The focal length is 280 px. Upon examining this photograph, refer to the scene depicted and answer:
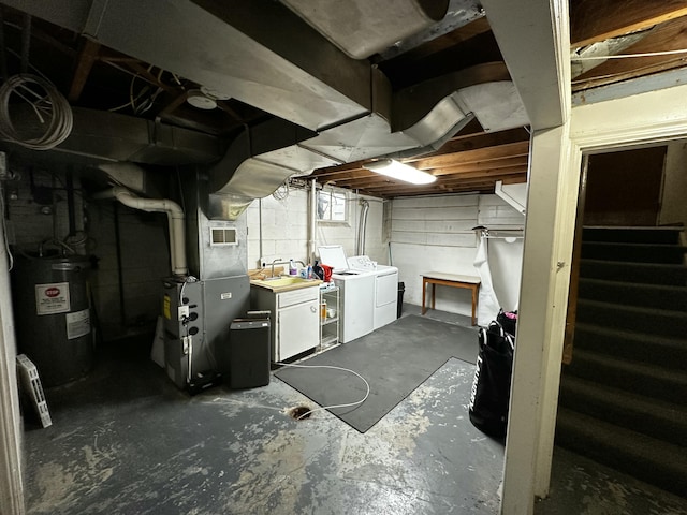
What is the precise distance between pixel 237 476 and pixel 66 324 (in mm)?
2163

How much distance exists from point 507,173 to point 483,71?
266 centimetres

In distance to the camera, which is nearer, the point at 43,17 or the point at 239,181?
the point at 43,17

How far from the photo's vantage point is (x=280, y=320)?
299 cm

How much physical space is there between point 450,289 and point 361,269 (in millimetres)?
1911

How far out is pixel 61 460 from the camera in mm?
1786

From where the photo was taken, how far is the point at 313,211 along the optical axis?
169 inches

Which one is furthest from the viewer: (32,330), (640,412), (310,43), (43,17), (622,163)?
(622,163)

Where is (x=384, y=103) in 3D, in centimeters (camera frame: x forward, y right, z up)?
(139, 20, 76)

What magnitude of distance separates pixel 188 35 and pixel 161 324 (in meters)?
2.96

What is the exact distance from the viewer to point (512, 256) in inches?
171

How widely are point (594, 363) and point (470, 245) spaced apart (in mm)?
3080

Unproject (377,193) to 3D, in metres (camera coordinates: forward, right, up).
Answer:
(5.42, 0.65, 1.24)

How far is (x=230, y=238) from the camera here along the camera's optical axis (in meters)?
2.87

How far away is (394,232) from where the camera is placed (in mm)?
6016

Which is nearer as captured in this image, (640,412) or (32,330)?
(640,412)

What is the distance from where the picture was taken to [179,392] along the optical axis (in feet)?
8.42

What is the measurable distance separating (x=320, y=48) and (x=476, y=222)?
4582 mm

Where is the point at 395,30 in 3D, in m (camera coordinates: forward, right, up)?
(0.87, 0.16, 0.70)

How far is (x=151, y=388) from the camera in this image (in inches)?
102

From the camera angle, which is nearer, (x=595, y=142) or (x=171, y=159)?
(x=595, y=142)

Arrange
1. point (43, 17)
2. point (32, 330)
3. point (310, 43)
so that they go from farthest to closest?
point (32, 330), point (310, 43), point (43, 17)

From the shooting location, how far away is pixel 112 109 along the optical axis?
1.90m
